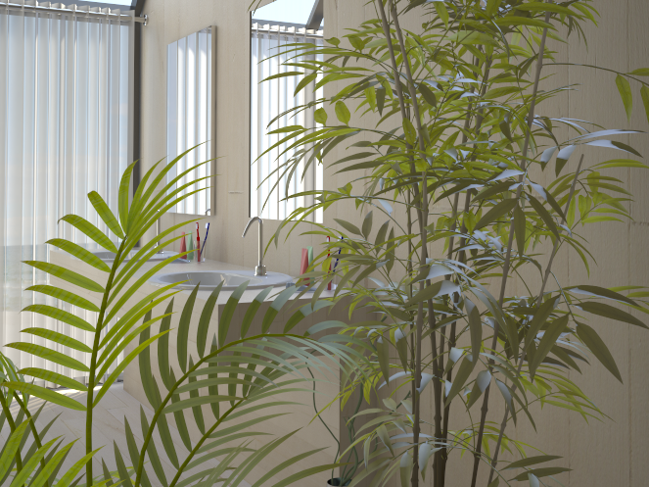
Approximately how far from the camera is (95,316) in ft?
15.8

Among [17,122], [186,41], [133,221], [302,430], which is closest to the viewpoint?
[133,221]

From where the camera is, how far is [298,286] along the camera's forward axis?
4.68ft

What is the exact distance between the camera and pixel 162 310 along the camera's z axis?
2941mm

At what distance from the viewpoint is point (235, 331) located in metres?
2.53

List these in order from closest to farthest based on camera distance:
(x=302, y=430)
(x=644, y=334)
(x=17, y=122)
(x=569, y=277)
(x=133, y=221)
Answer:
(x=133, y=221) < (x=644, y=334) < (x=569, y=277) < (x=302, y=430) < (x=17, y=122)

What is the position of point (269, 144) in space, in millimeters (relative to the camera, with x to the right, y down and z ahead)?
(-219, -394, 3438)

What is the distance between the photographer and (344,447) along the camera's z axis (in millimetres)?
2722

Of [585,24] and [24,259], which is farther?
[24,259]

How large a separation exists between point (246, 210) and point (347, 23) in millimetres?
1068

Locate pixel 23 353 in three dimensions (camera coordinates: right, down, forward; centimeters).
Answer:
(-160, 58, 468)

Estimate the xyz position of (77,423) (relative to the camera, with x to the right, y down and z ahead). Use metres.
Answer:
(-1.15, 0.84, 4.16)

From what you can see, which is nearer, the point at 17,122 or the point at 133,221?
the point at 133,221

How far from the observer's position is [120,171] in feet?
16.0

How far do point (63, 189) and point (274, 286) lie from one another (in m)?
2.26

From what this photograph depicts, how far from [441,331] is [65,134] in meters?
3.61

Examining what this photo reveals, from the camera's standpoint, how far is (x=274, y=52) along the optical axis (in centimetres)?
338

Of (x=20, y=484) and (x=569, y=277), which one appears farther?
(x=569, y=277)

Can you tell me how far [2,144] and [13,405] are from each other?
1338mm

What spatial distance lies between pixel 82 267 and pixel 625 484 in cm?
273

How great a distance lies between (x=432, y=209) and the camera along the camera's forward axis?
2.47m

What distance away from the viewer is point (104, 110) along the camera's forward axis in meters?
4.77

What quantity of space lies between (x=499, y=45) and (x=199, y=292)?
171cm
